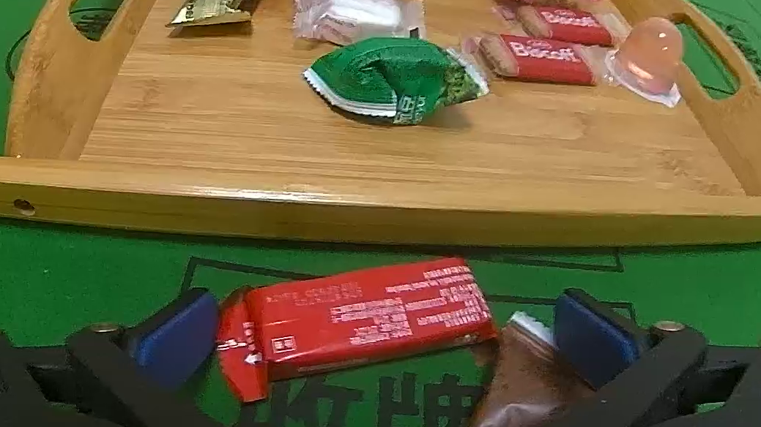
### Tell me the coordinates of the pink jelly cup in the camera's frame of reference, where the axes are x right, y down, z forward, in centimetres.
(13.9, -6.0, 26.8)

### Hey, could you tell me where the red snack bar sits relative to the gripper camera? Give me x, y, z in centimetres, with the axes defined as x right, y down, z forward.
(-0.8, 4.3, 15.1)

